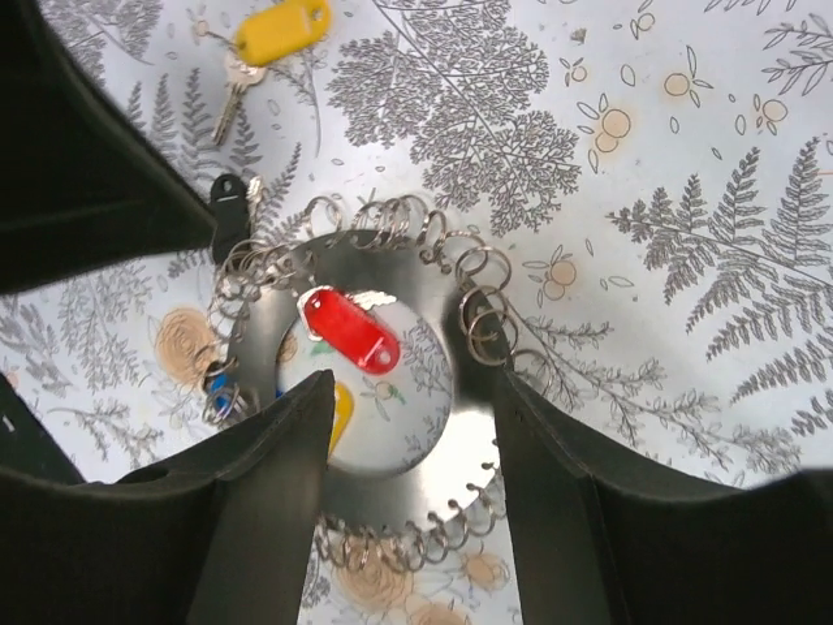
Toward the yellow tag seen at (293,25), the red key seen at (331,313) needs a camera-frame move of 1.7 centimeters to the left, 13.0 centimeters up and 0.1 centimeters back.
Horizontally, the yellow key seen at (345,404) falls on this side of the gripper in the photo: left
